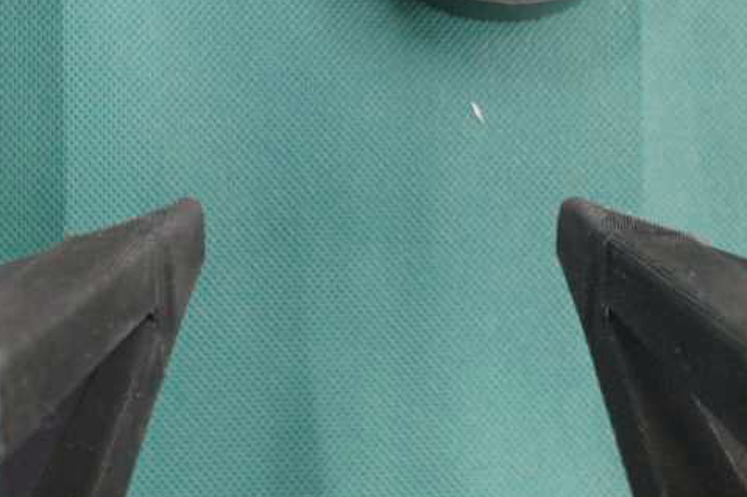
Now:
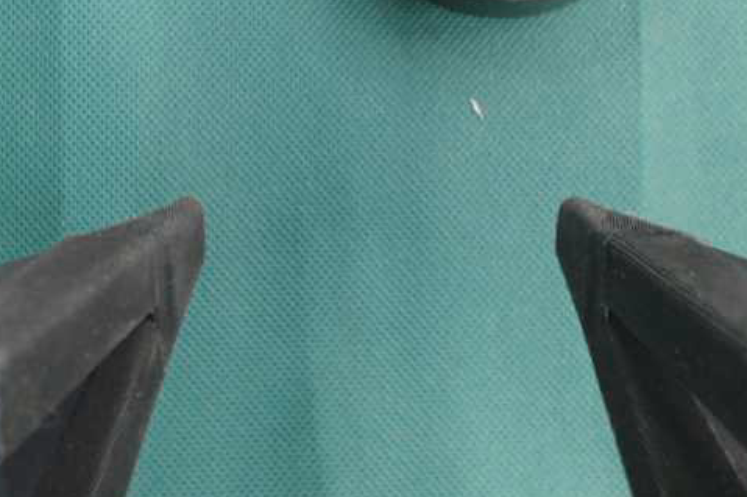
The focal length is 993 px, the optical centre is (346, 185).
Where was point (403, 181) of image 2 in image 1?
[404, 185]
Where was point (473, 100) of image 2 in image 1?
[473, 103]
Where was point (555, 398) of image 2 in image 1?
[557, 400]
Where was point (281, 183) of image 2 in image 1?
[282, 186]
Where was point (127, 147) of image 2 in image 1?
[128, 151]
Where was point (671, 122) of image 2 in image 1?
[671, 125]
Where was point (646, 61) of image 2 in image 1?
[646, 64]
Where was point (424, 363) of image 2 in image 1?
[426, 366]
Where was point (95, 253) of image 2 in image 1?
on the gripper
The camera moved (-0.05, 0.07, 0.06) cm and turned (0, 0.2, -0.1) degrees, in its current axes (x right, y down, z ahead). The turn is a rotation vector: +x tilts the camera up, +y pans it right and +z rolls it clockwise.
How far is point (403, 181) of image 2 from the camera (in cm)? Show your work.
Same point in image 1: (404, 185)
Lens distortion: small
Without the rotation = (404, 185) rotated by (0, -0.2, 0.1) degrees = (401, 185)
Disparity in y = 185 - 181 = 4 px, too small to triangulate
Depth by eye ≈ 21.1 cm
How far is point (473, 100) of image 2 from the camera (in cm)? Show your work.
Same point in image 1: (473, 103)
Lens distortion: small
Without the rotation = (473, 103) rotated by (0, -0.2, 0.1) degrees = (470, 103)
Disparity in x = 470 - 473 = -3 px, too small to triangulate
Depth by eye ≈ 21.2 cm
